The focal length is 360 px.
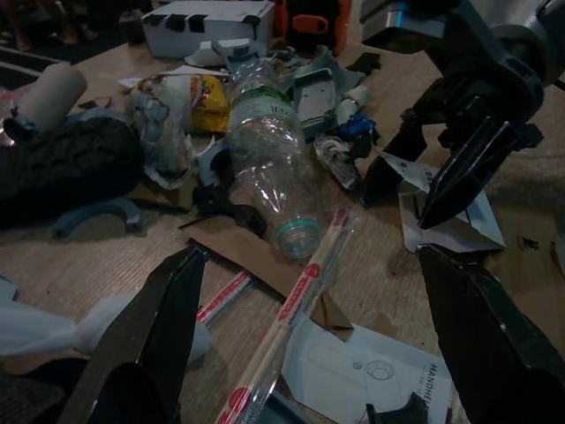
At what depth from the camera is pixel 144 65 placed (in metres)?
0.507

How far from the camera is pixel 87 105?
39.3cm

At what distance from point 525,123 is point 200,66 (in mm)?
398

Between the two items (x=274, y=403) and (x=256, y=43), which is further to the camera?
(x=256, y=43)

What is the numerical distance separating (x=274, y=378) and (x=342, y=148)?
0.203 m

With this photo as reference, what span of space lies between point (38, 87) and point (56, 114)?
0.098ft

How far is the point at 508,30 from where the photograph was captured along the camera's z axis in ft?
0.785

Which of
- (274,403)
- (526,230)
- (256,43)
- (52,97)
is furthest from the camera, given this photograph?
(256,43)

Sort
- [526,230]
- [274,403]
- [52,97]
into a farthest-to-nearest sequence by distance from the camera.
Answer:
[52,97], [526,230], [274,403]

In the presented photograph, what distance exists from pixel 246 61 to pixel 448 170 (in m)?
0.323

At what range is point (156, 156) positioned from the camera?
0.954 ft

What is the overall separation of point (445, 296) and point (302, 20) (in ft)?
1.580

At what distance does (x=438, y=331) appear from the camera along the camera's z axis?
92 mm

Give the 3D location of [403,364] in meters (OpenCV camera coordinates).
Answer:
(0.060, 0.079, 0.183)

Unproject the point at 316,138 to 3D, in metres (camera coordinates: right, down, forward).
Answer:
(0.027, -0.065, 0.328)

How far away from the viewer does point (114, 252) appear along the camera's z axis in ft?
0.827

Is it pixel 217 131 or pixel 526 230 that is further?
pixel 217 131

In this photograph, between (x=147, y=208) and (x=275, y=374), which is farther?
(x=147, y=208)

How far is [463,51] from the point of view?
0.744ft

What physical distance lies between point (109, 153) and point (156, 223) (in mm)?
62

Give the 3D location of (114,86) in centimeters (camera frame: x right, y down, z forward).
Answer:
(-22.2, -15.9, 45.9)

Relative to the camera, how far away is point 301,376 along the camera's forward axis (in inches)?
7.03

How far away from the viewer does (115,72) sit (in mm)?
492
